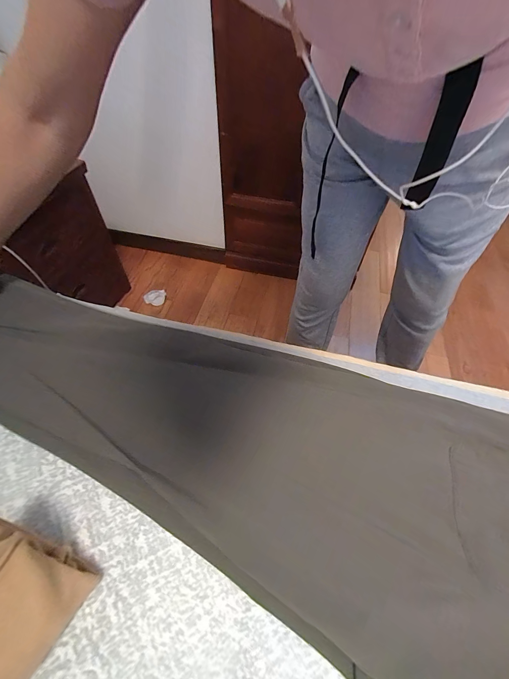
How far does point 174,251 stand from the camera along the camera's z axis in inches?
52.43

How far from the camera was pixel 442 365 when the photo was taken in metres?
1.129

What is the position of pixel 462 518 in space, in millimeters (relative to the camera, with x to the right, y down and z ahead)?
(232, 199, 322)

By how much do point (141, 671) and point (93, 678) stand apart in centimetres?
4.0

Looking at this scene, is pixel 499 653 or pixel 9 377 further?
pixel 9 377

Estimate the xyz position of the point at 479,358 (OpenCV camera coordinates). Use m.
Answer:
(0.886, 0.076, 1.136)

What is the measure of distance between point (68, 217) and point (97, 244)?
0.165 meters

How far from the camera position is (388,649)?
25.6cm

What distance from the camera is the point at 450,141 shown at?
342 mm

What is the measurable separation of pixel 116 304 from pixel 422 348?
45.57 inches

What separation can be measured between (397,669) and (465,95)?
0.564 meters

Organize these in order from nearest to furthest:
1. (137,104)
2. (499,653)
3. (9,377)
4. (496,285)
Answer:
(499,653) < (9,377) < (137,104) < (496,285)

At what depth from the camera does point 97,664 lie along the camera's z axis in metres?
0.257

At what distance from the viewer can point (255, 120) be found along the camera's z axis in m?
0.850

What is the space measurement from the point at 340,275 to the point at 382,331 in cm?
31.2

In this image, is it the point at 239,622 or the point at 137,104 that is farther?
the point at 137,104

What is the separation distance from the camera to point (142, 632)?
0.888 ft

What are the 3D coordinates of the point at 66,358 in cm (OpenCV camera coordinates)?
(-30.7, 3.2, 47.2)

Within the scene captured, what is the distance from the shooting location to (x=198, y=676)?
0.837 ft

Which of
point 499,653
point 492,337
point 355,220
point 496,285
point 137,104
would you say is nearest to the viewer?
point 499,653

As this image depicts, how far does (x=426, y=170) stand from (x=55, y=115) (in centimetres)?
42.0

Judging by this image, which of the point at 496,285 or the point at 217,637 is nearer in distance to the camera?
the point at 217,637

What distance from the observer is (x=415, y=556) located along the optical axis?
30.3 cm
